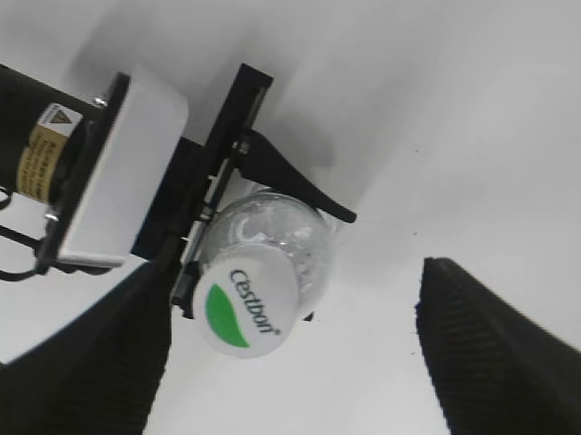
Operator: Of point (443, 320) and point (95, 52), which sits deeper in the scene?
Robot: Point (95, 52).
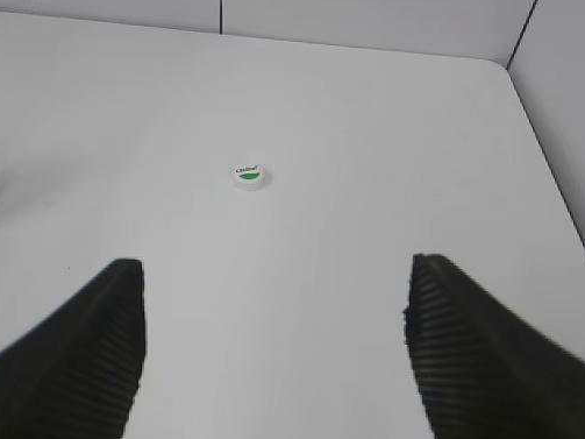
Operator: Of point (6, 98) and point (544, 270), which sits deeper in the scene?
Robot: Point (6, 98).
